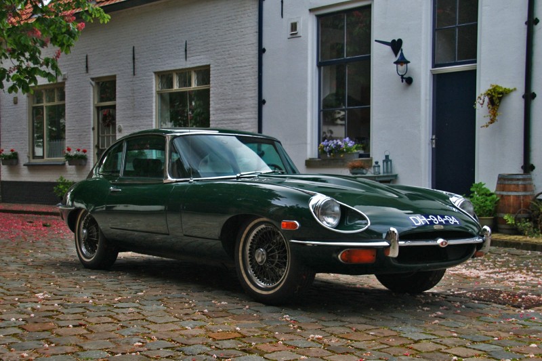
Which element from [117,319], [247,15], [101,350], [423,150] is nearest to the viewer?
[101,350]

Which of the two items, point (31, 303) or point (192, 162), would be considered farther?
point (192, 162)

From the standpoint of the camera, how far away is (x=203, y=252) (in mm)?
5586

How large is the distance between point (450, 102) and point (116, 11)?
376 inches

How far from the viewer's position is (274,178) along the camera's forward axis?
18.5 feet

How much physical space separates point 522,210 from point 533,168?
28.0 inches

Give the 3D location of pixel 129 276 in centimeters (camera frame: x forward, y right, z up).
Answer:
(654, -134, -91)

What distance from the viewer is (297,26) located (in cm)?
1310

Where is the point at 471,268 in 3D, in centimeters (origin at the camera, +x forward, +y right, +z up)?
(750, 218, -96)

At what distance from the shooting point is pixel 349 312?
4.93m

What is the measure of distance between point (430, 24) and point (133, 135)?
20.1ft

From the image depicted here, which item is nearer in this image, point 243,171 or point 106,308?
point 106,308

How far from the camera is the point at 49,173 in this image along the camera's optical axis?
18.8m

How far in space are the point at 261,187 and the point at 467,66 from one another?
21.6ft

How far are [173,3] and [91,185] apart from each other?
9.68m

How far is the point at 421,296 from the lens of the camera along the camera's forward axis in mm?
5695

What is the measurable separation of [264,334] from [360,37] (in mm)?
8890

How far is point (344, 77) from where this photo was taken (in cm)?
1249

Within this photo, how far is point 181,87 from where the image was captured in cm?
1586

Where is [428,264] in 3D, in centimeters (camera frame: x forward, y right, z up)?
(485, 111, -59)

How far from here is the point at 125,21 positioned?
17.1 meters

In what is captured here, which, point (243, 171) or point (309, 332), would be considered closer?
point (309, 332)

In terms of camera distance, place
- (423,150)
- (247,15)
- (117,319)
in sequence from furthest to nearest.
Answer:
(247,15)
(423,150)
(117,319)
